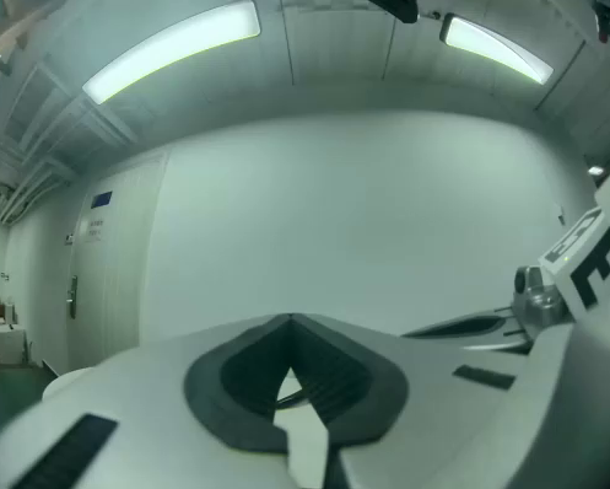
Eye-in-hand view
The estimated depth of pixel column 249, row 290 from the camera is 75.8 cm.
The distance between the lens and pixel column 371, row 214 is 80.6 cm.
Seen from the camera, pixel column 382, row 219 lies at a depth of 80.1 cm.
Pixel column 246, row 130 has a depth from the camera of 93.6 cm.
The image puts pixel column 381, row 145 at a depth of 88.3 cm.
Seen from the camera, pixel column 155, row 73 lies at a depth of 67.0 cm.
Seen from the camera, pixel column 238, row 222 lies at a depth of 82.2 cm.
